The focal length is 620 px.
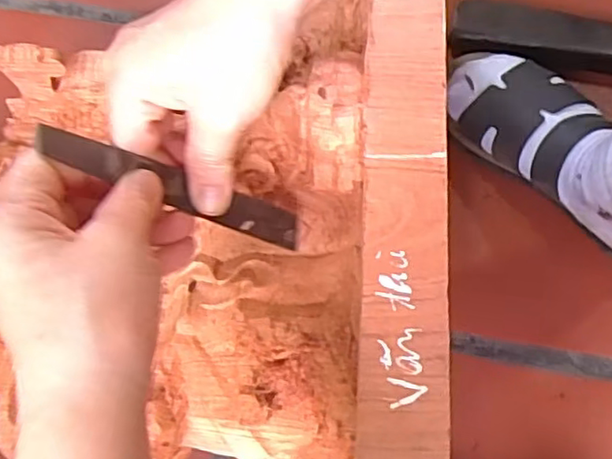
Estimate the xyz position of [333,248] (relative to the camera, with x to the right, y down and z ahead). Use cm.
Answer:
(1.5, 1.1, 33.7)

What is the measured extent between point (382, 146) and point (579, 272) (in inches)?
11.34

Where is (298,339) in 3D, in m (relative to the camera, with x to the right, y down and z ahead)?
(-0.004, 0.058, 0.325)

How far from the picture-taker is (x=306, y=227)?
34.7 cm

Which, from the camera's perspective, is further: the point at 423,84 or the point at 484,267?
the point at 484,267

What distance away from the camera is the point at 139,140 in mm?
274

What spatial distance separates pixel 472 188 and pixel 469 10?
0.520ft

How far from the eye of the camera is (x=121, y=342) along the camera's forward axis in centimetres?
20.4

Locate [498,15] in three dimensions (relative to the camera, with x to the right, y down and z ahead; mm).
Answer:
(169, -188, 543)

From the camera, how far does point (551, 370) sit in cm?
48.9

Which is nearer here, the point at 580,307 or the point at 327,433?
the point at 327,433

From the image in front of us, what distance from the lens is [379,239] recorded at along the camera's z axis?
288mm

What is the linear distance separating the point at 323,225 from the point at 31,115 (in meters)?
0.270

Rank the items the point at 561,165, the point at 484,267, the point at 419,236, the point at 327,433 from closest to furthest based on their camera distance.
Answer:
the point at 419,236 < the point at 327,433 < the point at 561,165 < the point at 484,267

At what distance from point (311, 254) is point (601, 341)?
0.288 metres

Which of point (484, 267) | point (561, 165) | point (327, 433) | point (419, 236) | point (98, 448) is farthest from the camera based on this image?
point (484, 267)

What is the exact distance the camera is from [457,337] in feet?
1.634

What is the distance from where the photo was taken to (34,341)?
7.87 inches

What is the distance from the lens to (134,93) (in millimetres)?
258

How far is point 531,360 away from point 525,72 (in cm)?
23.3

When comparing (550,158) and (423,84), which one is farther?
(550,158)

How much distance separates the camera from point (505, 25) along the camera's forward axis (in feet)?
1.775

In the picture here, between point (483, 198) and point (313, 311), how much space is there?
0.840ft
